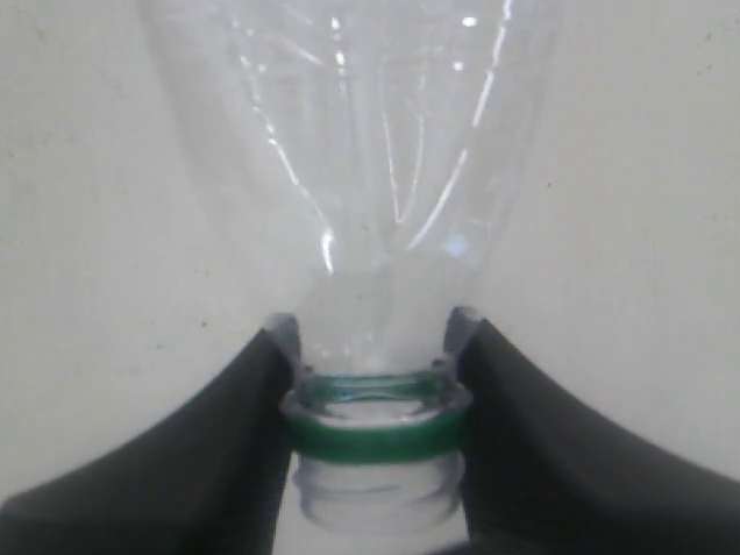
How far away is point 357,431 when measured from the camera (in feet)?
0.322

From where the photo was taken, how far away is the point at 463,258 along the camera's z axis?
0.604 feet

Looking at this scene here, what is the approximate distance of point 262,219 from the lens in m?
0.190

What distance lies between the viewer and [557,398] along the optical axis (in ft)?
0.293

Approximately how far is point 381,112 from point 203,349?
0.326 ft

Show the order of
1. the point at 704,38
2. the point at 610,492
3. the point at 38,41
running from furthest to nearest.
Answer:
the point at 38,41, the point at 704,38, the point at 610,492

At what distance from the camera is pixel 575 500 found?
0.066 m

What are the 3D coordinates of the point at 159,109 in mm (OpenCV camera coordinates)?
(-70, -56, 190)

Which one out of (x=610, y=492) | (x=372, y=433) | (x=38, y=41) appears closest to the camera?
(x=610, y=492)

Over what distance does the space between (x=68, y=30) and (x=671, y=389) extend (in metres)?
0.227

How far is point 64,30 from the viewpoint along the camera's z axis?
0.624ft

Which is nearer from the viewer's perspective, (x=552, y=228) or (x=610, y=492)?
(x=610, y=492)

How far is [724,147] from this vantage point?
0.564 ft

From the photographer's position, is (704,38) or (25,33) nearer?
(704,38)

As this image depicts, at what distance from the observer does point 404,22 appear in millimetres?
177

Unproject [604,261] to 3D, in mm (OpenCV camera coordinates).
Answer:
(73, -5, 179)

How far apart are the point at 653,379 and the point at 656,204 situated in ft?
0.178

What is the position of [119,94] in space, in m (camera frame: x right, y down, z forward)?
(-0.084, -0.061, 0.191)

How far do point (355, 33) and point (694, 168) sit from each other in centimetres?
11.1

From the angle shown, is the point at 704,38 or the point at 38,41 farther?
the point at 38,41

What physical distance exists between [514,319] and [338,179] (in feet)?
0.237

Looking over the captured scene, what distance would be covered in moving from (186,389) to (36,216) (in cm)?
7.9

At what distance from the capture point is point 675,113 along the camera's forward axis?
0.172 meters
